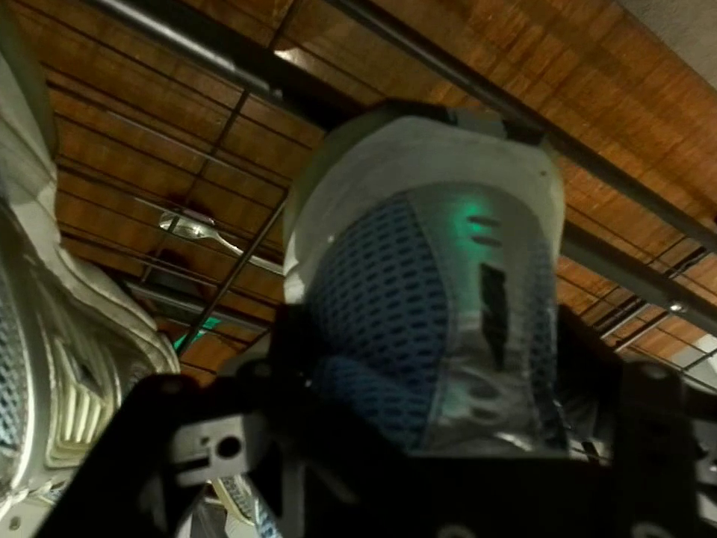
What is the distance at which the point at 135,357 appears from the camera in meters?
0.216

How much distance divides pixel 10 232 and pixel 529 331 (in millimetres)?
132

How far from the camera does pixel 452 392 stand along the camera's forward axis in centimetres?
11.5

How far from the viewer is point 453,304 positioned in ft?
0.390

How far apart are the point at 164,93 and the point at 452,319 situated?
456 mm

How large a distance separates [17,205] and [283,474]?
118mm

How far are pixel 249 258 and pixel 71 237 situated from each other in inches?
7.89

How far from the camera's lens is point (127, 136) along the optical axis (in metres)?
0.517

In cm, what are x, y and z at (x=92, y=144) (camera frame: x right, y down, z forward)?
(-26.0, -12.2, 51.8)

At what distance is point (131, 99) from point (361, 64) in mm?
214

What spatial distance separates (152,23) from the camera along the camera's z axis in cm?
15.1

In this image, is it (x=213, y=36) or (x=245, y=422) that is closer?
(x=245, y=422)

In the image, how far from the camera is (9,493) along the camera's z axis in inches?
5.45

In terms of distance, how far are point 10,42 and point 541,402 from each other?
0.164 metres

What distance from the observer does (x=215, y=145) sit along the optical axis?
0.533m

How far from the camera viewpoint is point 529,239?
128 millimetres

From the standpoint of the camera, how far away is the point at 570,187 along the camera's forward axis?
63.7cm

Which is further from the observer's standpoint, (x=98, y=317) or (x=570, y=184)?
(x=570, y=184)

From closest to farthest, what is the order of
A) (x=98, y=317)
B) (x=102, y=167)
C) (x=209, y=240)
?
(x=98, y=317)
(x=102, y=167)
(x=209, y=240)

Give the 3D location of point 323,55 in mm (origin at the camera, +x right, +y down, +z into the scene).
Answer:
(-31, -189, 485)

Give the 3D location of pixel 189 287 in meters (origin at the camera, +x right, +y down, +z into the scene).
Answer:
(-0.209, 0.023, 0.661)

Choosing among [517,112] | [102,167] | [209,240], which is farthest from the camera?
[209,240]

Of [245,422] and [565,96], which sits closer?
[245,422]
